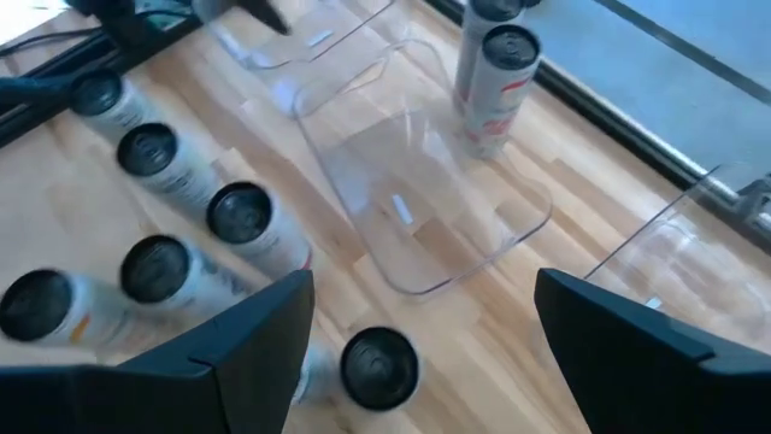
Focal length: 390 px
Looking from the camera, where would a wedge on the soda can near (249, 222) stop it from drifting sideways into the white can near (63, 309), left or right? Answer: left
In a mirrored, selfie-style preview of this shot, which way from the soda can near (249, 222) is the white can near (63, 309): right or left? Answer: right
